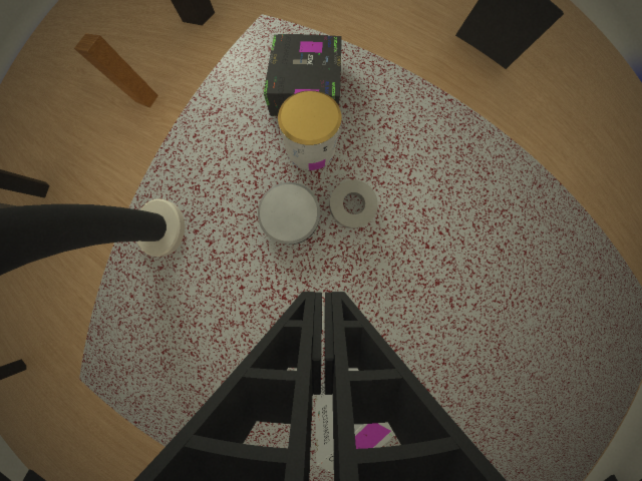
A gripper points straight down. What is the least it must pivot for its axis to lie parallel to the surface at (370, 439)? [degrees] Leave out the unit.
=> 90
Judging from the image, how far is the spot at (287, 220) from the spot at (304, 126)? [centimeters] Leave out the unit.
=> 13
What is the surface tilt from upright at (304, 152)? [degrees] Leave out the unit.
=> 0
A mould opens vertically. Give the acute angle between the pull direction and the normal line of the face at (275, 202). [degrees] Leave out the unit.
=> 0
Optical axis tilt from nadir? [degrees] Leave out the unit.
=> 3
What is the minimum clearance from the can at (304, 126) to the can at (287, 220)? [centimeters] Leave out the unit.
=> 3
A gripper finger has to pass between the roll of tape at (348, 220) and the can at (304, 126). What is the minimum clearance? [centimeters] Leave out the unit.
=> 4
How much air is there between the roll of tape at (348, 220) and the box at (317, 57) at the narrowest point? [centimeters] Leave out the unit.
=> 11
